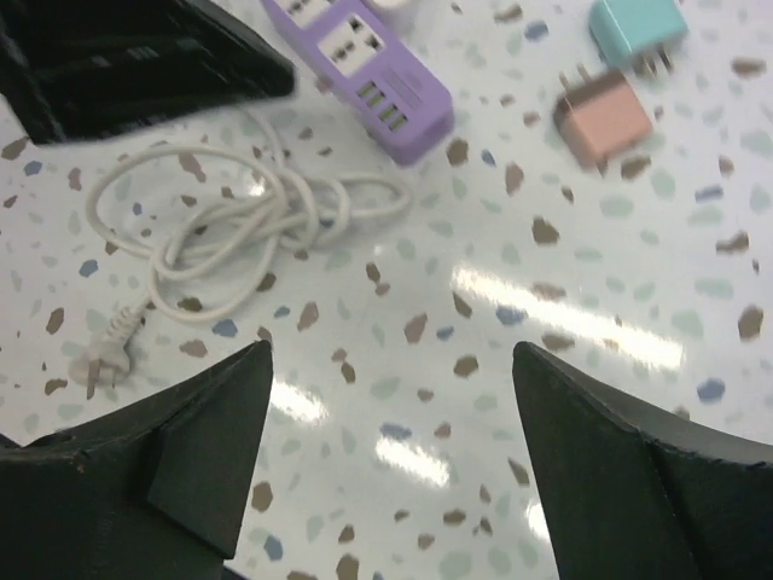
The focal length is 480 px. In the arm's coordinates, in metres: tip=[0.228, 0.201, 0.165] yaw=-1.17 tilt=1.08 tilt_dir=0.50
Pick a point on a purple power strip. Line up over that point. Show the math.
Purple power strip: pixel (404, 105)
Spot straight below the gripper: (437, 371)
Gap right in the picture ≈ -0.014 m
Gap up in the picture ≈ 0.161 m
Picture right, in the arm's axes = (cos(yaw), sin(yaw)) = (cos(-1.17), sin(-1.17)) = (0.390, -0.921)
Picture up, in the arm's axes = (-sin(yaw), cos(yaw)) = (0.921, 0.390)
Move = gap right · picture right + gap up · picture up = -0.014 · (0.390, -0.921) + 0.161 · (0.921, 0.390) = (0.143, 0.076) m
New position = tip + move = (0.228, 0.201) + (0.143, 0.076) = (0.371, 0.277) m
Distance to move = √(0.143² + 0.076²) = 0.162 m
Lined up to begin with (within 0.02 m)? 0.162 ≥ 0.02, so no
